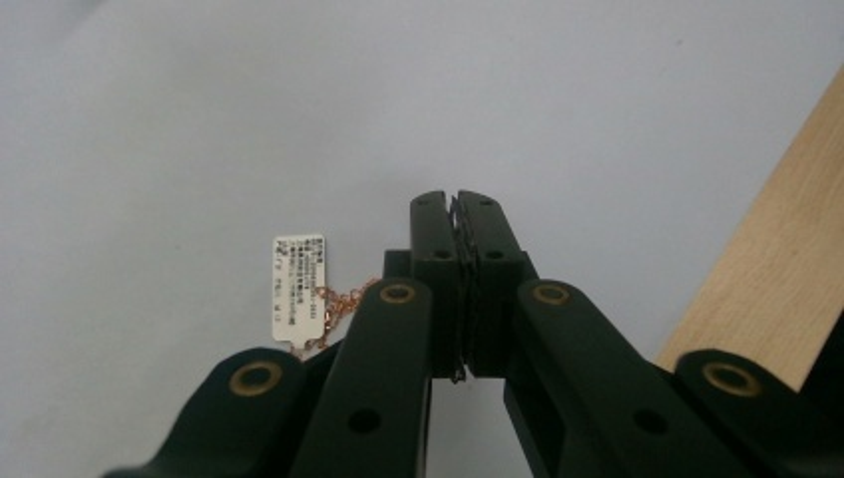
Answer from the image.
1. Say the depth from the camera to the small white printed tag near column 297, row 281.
12.7 cm from the camera.
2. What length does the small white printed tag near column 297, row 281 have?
Maybe 3.3 cm.
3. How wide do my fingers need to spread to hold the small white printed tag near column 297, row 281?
roughly 1.2 cm
